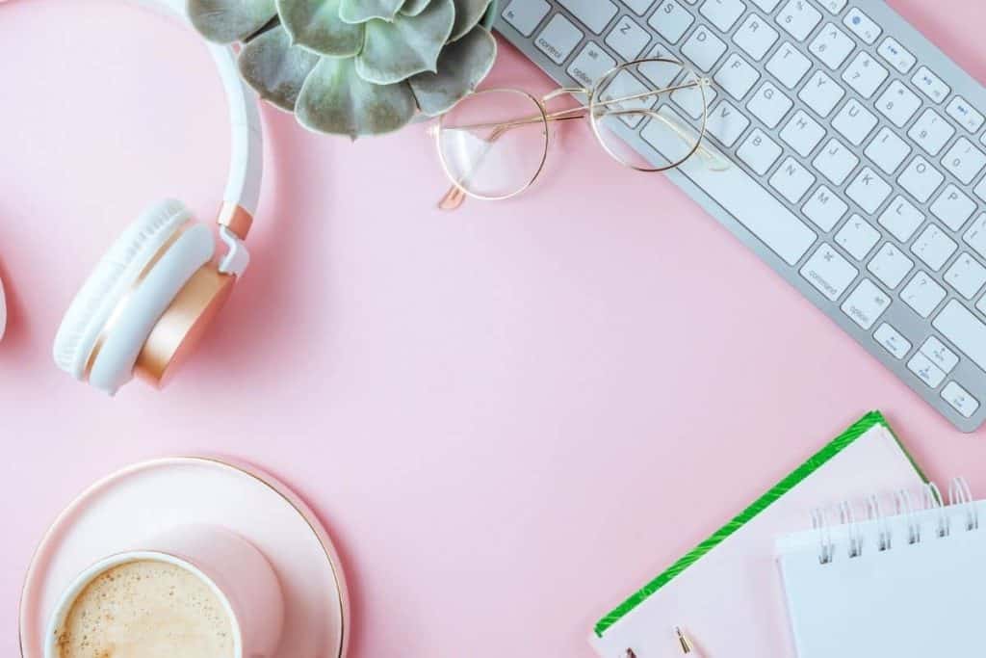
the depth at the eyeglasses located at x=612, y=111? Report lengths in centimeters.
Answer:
Looks like 67.1 cm.
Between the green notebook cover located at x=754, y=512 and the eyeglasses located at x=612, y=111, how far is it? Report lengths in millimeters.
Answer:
Somewhere around 190 mm.
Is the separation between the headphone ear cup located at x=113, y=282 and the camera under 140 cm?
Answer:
Yes
